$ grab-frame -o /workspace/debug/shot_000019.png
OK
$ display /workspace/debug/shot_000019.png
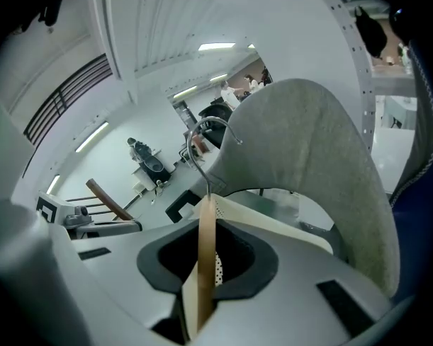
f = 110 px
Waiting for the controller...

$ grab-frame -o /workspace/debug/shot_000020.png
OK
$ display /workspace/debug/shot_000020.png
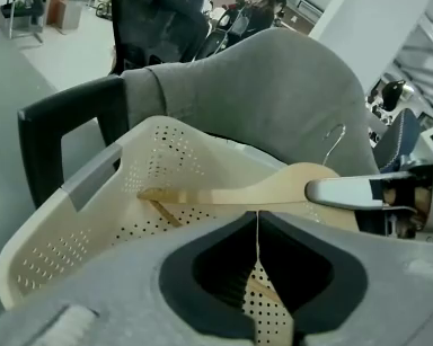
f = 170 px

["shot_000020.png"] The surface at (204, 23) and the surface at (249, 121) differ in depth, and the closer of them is the surface at (249, 121).
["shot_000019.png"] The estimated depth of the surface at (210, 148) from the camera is 3.52 m.
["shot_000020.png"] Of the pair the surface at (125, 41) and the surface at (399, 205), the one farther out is the surface at (125, 41).
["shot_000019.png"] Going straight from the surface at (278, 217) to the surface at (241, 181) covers 0.60 m.
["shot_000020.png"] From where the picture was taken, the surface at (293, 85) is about 0.28 m away.
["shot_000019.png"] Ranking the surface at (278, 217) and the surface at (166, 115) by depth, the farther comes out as the surface at (166, 115).
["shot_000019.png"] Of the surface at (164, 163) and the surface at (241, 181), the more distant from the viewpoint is the surface at (164, 163).
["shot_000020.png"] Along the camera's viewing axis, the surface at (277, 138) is 0.35 m out.
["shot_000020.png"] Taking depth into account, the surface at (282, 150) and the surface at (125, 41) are 0.87 m apart.
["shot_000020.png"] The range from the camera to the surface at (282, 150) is 0.36 m.
